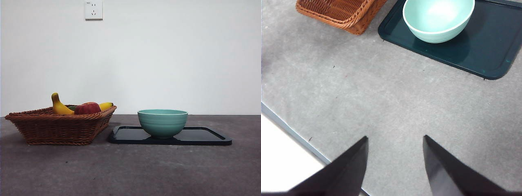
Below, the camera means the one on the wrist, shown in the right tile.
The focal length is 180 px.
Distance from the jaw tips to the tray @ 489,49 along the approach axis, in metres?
Around 0.224 m to go.
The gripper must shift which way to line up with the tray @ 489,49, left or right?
Right, as far as I can tell.
